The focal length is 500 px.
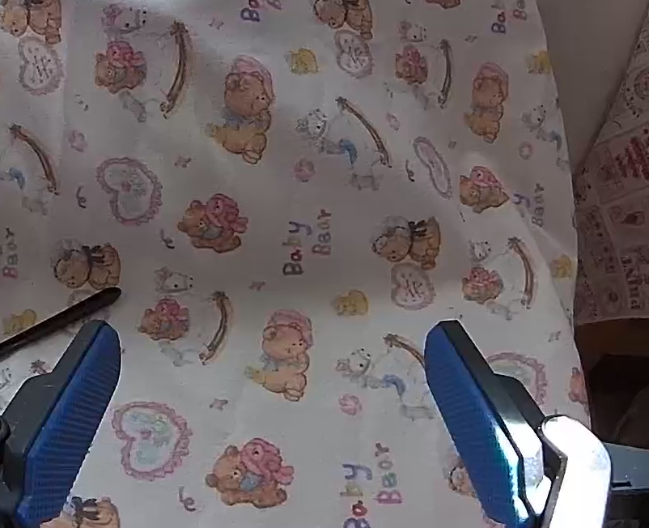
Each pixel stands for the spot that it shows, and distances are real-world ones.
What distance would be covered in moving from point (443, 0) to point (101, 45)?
20.4 centimetres

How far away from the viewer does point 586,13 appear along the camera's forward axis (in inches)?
12.99

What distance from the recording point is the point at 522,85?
0.282 m

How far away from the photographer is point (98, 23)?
0.583 feet

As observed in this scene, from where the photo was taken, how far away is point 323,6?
0.239 meters

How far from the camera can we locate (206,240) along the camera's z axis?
0.240 m

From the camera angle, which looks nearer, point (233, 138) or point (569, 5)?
point (233, 138)

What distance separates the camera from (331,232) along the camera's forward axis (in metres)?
0.247

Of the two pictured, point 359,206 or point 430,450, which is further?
point 359,206

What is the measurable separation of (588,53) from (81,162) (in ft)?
1.290

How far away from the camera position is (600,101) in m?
0.381

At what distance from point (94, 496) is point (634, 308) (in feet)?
1.534

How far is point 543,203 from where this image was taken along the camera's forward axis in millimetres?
297

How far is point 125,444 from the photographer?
18.4 centimetres

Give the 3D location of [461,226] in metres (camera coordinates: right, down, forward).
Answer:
(0.076, -0.019, 0.267)

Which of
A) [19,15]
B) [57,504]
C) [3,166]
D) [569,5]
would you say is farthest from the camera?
[569,5]

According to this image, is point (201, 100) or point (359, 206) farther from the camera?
point (359, 206)

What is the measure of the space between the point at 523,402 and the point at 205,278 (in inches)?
7.28

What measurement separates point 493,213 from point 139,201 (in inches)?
7.69

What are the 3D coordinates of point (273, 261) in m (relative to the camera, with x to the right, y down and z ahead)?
(-0.026, -0.001, 0.251)

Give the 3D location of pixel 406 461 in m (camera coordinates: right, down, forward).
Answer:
(0.035, 0.083, 0.196)

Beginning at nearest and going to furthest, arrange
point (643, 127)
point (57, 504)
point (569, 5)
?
point (57, 504) → point (569, 5) → point (643, 127)

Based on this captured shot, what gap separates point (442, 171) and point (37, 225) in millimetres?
221
